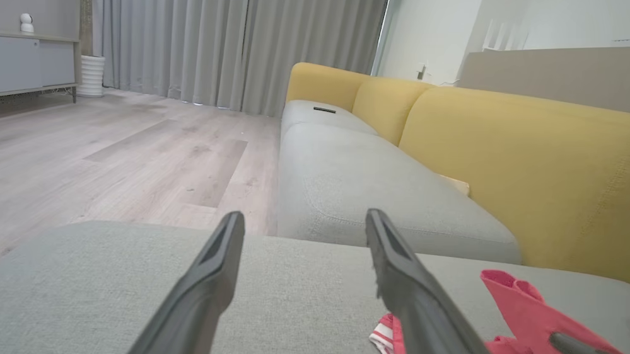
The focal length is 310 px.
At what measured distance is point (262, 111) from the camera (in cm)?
371.4

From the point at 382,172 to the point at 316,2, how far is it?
312.8 cm

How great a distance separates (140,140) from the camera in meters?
1.901

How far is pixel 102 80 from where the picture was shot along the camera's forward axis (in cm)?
286.5

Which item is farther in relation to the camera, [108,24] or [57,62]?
[108,24]

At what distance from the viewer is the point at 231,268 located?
85mm

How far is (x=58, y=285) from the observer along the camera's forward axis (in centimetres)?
28.8

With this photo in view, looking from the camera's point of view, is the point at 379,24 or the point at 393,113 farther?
the point at 379,24

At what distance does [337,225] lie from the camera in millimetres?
659

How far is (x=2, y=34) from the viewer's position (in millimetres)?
1641

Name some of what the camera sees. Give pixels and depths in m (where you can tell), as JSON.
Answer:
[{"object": "garment", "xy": [523, 325]}, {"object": "yellow backrest", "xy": [530, 160], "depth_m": 0.843}]

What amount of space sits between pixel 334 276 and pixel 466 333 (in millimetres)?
337

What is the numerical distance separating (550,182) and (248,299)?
0.803 meters

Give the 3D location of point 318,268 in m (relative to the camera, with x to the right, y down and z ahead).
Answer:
(0.004, 0.120, 0.401)

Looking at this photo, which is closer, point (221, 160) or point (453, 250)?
point (453, 250)

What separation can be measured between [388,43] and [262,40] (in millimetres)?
1363

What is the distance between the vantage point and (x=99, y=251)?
1.157 feet

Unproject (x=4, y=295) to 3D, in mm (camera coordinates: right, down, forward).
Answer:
(-297, 113, 265)
